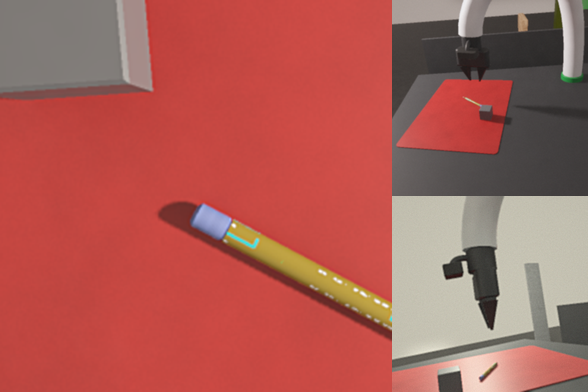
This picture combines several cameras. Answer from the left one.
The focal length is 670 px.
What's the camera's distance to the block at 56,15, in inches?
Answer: 6.6 inches
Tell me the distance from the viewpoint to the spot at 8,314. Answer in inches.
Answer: 8.5 inches
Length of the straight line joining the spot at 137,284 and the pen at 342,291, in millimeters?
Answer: 63 millimeters
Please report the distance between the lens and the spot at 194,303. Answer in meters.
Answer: 0.209 meters
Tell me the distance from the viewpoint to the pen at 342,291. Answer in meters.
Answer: 0.197 meters
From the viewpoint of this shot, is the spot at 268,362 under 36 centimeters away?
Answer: Yep
